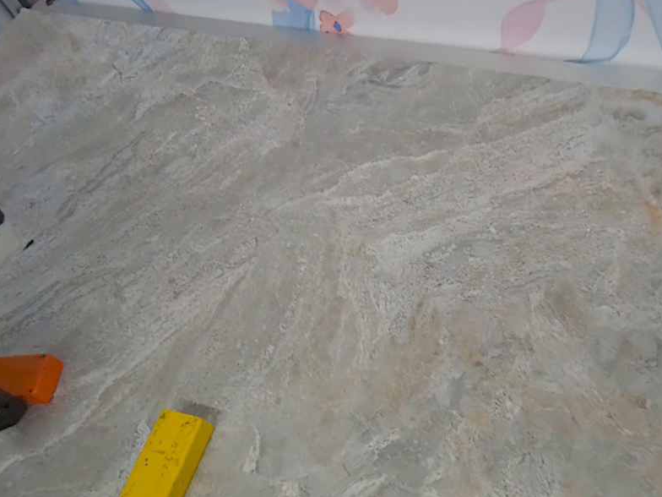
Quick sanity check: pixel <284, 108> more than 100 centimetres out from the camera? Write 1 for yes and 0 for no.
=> 0
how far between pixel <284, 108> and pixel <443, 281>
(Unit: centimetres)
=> 22.2 centimetres.
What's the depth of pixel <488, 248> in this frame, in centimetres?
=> 36.4 centimetres.
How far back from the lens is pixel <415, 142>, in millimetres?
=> 440 millimetres.
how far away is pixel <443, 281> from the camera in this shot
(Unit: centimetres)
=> 36.1 centimetres.
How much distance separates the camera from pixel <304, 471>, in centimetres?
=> 32.2 centimetres.
